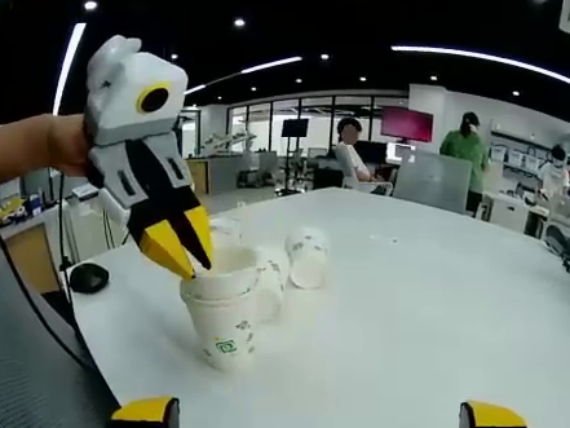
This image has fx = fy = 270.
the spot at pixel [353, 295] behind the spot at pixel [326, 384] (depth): 16.0 cm
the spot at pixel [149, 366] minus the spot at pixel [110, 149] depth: 6.2 cm
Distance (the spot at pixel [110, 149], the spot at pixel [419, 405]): 36.5 cm
